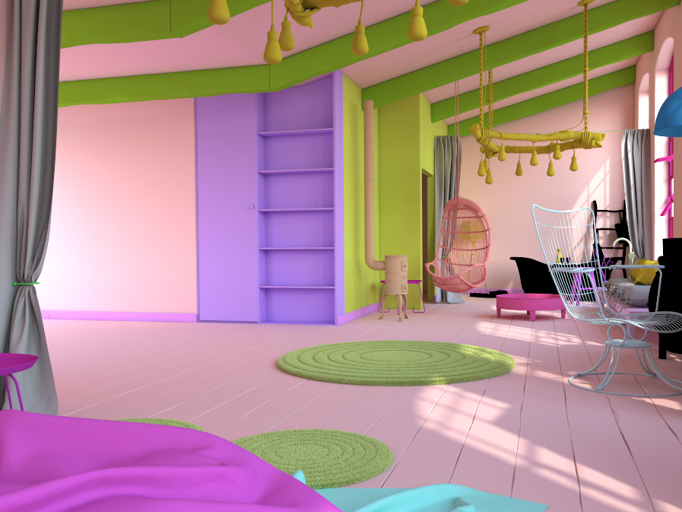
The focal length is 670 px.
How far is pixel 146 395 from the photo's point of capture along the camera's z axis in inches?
172

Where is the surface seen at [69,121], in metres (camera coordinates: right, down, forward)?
(-3.60, -1.79, 9.05)

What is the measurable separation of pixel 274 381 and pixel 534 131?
9402 millimetres

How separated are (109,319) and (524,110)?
8151 millimetres

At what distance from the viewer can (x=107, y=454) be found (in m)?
1.82

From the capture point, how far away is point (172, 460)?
1.76m

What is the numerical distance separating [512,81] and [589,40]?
1.30m

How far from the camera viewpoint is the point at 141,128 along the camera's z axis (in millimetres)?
8745

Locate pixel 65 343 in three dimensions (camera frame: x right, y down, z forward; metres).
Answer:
(-2.74, 0.87, 6.79)

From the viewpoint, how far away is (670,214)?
9.83 m

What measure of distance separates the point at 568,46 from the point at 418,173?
2791 mm

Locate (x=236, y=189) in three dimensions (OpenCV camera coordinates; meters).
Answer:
(-1.28, -0.82, 8.35)

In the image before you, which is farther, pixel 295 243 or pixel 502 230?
pixel 502 230

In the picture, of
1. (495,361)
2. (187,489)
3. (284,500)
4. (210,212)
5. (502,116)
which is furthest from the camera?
(502,116)

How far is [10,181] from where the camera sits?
3.72 m

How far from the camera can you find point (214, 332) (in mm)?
7557

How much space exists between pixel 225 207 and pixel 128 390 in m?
4.18

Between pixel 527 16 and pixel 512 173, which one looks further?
pixel 512 173

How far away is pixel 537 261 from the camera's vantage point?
1206 cm

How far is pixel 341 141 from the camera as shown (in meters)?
8.24

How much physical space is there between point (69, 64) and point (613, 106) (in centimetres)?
925

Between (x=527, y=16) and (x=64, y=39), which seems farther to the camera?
(x=527, y=16)

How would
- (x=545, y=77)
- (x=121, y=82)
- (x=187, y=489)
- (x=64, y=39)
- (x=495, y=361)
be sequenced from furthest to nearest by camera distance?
(x=545, y=77) > (x=121, y=82) > (x=64, y=39) > (x=495, y=361) > (x=187, y=489)
